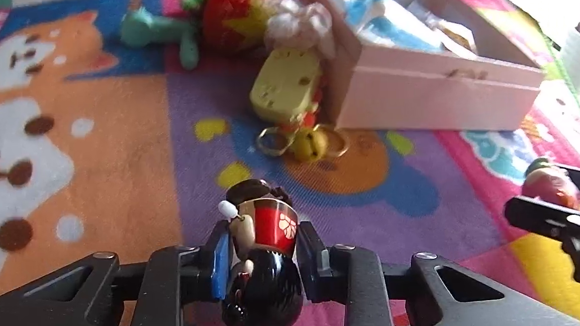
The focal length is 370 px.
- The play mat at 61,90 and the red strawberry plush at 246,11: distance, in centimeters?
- 15.4 centimeters
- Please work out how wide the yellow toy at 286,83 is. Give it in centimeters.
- 4.2 centimeters
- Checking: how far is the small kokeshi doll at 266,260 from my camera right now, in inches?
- 4.4 inches
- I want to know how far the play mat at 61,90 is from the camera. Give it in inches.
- 10.0 inches
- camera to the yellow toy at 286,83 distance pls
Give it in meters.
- 0.249 meters
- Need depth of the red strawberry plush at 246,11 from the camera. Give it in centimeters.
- 27.3 centimeters
